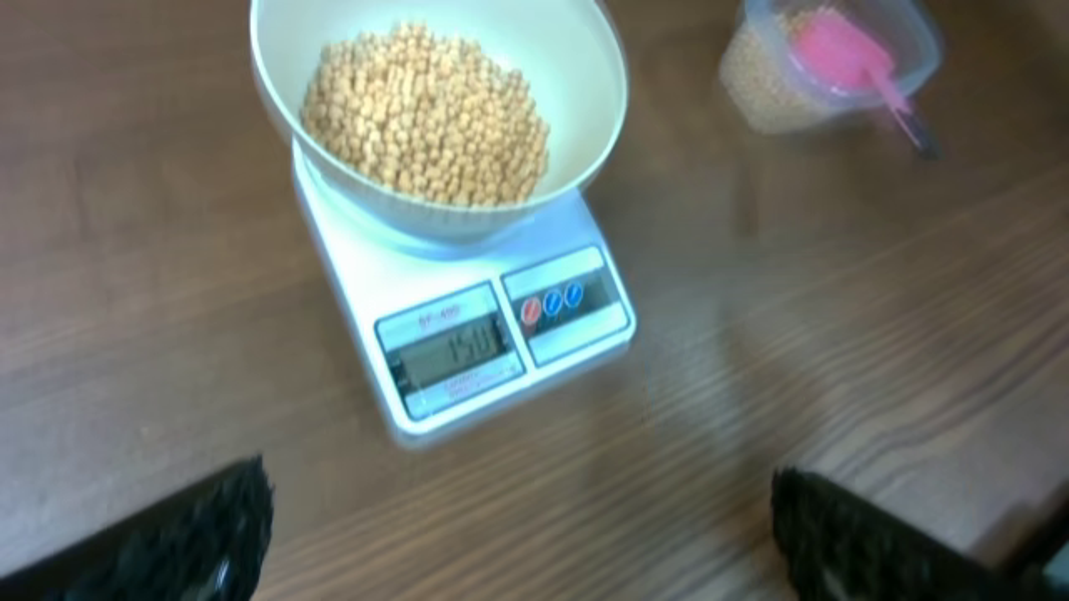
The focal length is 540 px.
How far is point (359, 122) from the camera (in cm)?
25.9
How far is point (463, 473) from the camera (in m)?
0.28
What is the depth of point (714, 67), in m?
0.44
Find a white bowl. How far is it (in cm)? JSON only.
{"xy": [547, 35], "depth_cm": 29.4}
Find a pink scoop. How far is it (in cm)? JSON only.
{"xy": [841, 55], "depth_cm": 38.5}
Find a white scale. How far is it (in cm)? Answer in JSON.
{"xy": [491, 318], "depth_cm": 29.3}
